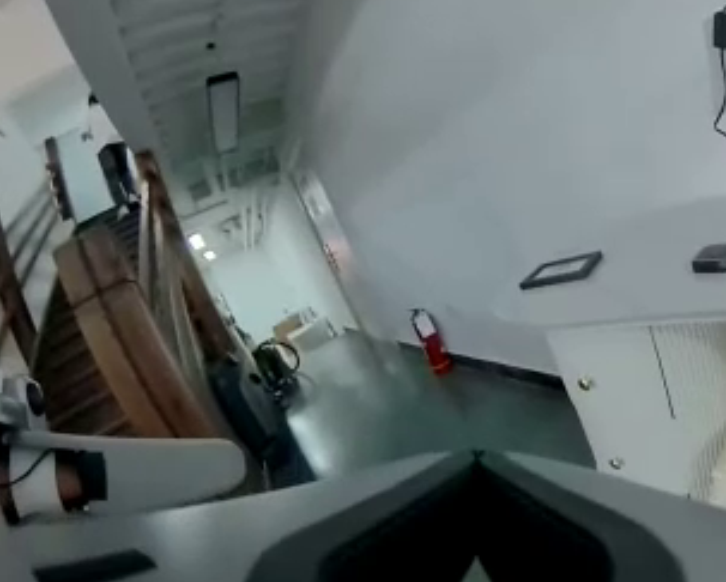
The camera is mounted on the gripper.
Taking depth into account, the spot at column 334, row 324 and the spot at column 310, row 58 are 2.90 m apart.
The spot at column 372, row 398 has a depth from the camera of 2.56 m.
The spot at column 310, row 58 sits 2.38 m from the camera.
